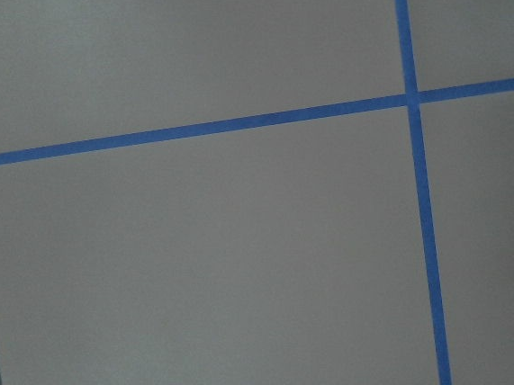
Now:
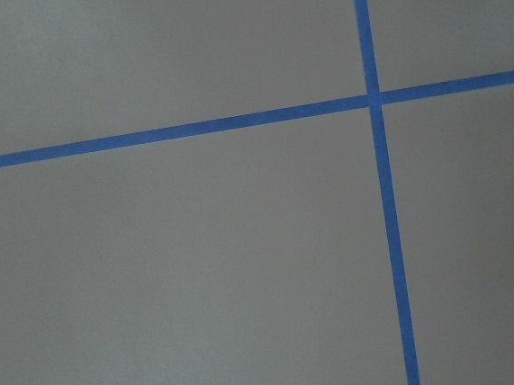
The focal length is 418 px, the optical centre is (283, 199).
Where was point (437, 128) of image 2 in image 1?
[471, 127]
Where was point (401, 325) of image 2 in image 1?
[434, 314]
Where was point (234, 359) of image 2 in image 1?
[272, 345]
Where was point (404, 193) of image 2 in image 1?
[439, 188]
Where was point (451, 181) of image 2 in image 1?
[484, 177]
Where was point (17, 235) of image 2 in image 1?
[64, 222]
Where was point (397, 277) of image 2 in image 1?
[430, 268]
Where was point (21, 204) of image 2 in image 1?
[68, 193]
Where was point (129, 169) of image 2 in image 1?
[175, 161]
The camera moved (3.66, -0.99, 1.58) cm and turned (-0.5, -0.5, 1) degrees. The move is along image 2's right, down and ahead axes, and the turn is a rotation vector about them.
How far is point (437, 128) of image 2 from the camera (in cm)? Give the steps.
Match in image 1: (471, 127)
Lens distortion: small
Without the rotation = (471, 127) rotated by (0.5, 0.5, -1) degrees = (474, 120)
Disparity in x = 474 - 437 = 37 px
Pixels from centre = 474 - 283 = 191 px
Depth = (focal length · move right - pixels from centre · move ahead) / disparity = (418 · 3.66 - 191 · 1.58) / 37 = (1529.88 - 301.78) / 37 = 1228.1 / 37 = 33.2 cm
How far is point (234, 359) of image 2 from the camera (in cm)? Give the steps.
Match in image 1: (272, 345)
Lens distortion: small
Without the rotation = (272, 345) rotated by (0.5, 0.5, -1) degrees = (278, 341)
Disparity in x = 278 - 234 = 44 px
Pixels from centre = 278 - 283 = -5 px
Depth = (focal length · move right - pixels from centre · move ahead) / disparity = (418 · 3.66 - (-5) · 1.58) / 44 = (1529.88 - (-7.9)) / 44 = 1537.78 / 44 = 34.9 cm
